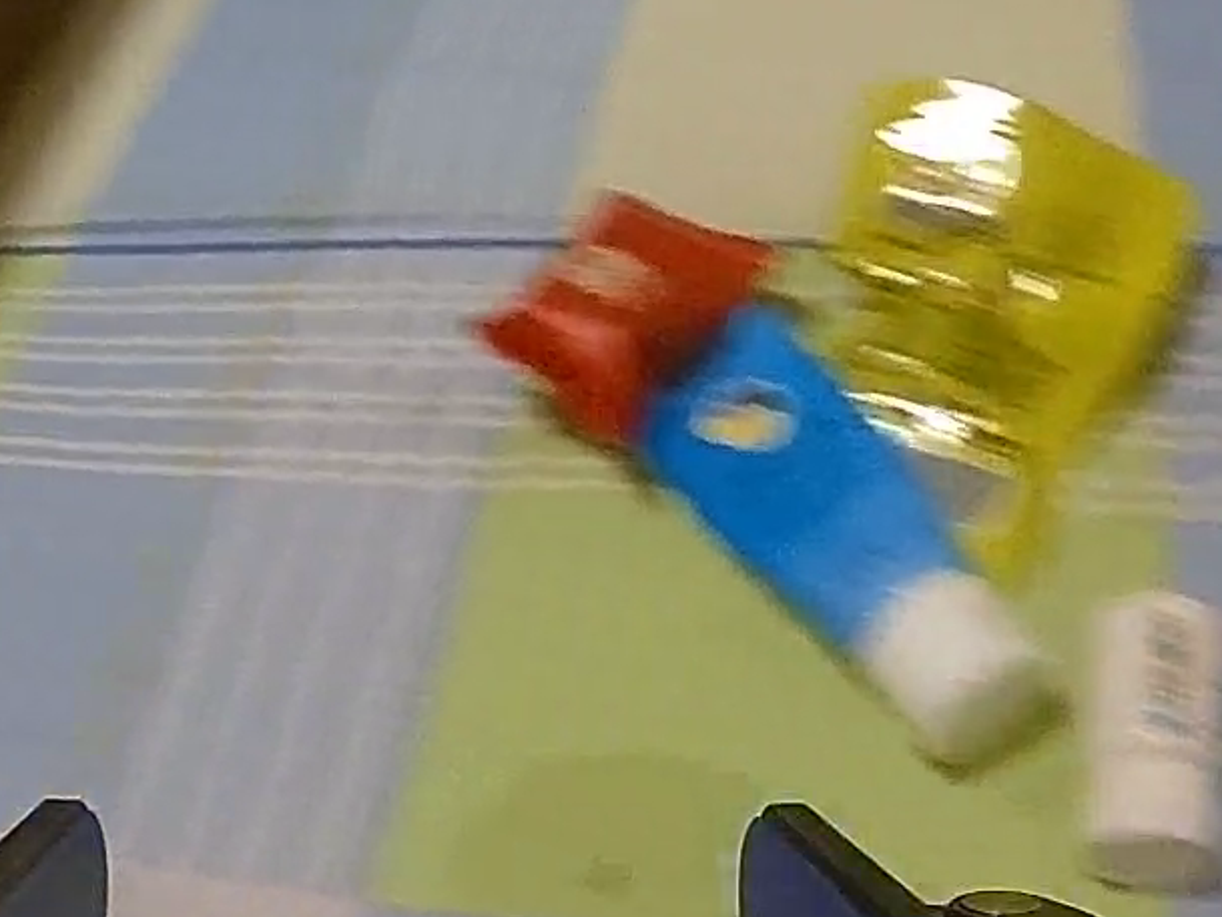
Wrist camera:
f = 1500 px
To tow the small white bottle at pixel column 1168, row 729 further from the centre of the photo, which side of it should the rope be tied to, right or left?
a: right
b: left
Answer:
a: right
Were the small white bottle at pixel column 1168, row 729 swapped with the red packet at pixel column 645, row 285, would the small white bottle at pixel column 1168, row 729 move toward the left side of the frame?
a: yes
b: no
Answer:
a: yes
